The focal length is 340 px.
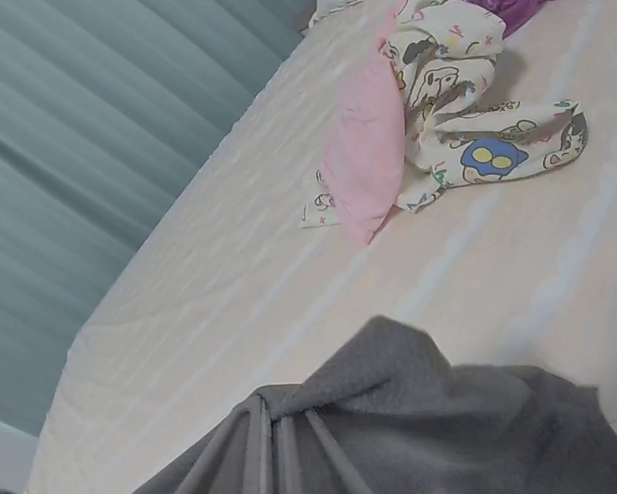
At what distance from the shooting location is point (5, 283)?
1279 mm

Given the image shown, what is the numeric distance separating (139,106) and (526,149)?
143.4cm

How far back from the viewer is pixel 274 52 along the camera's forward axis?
54.08 inches

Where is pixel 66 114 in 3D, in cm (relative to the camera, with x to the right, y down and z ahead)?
(-100.2, -55.4, 112.5)

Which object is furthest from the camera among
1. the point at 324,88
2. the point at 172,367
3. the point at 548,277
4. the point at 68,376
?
the point at 68,376

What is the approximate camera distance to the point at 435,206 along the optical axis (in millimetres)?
272

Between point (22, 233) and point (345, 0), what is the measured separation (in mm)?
1644

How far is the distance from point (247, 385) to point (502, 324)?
9.21 inches

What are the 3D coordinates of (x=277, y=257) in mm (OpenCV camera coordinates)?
(-36, 13, 407)

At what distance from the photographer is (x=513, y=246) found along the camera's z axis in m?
0.20

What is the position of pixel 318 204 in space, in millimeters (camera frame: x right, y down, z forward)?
(12, -46, 367)

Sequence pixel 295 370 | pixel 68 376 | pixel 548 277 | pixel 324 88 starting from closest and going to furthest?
pixel 548 277 → pixel 295 370 → pixel 324 88 → pixel 68 376

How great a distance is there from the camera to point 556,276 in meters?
0.17

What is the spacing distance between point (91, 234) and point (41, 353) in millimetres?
832

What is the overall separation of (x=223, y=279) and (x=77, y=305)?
4.782ft

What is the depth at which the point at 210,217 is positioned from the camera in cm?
69.6

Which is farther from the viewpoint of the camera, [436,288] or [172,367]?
[172,367]

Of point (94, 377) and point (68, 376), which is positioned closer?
point (94, 377)

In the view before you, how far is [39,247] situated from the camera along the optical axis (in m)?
1.29

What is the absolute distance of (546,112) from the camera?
19.5 centimetres

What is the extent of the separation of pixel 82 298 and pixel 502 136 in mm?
1808

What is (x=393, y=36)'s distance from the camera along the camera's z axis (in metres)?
0.27

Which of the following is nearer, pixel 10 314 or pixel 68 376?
pixel 68 376
